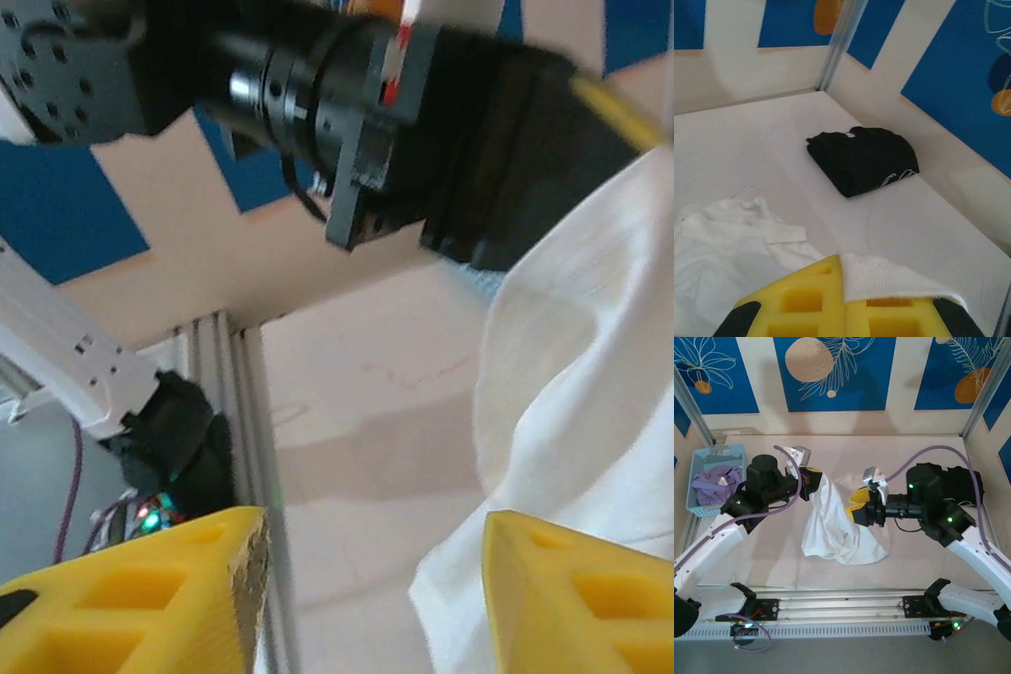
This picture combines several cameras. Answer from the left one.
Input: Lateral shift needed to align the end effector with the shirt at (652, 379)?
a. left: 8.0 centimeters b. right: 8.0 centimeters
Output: b.
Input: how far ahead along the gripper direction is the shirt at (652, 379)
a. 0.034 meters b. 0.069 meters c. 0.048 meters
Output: b.
